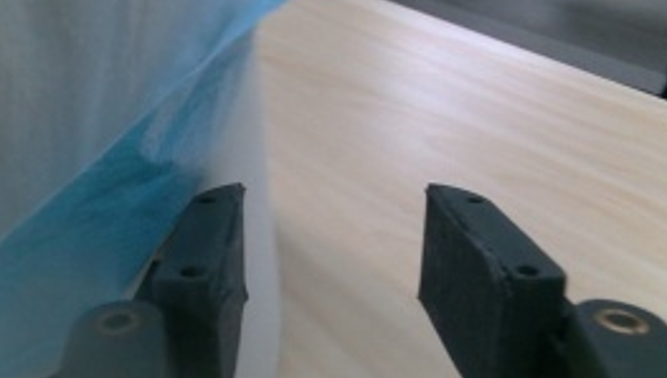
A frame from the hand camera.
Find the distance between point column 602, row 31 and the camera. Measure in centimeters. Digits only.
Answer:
162.3
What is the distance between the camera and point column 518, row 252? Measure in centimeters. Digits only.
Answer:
8.1
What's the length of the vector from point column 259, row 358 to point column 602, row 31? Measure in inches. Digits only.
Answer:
66.8
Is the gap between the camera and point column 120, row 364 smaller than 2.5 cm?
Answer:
no
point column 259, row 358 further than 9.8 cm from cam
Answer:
yes
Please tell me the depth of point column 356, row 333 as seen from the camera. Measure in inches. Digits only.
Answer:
8.7
